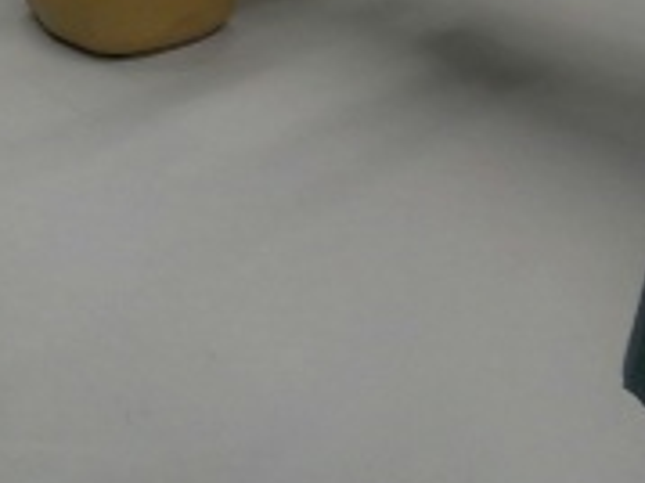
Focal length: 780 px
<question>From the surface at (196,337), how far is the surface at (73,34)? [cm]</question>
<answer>14.6</answer>
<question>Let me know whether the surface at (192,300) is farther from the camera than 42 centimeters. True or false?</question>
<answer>False.</answer>
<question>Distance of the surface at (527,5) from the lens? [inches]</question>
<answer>16.1</answer>
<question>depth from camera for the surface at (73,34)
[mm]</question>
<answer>276</answer>
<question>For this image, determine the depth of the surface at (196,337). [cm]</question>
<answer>18.7</answer>
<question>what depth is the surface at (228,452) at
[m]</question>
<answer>0.163</answer>
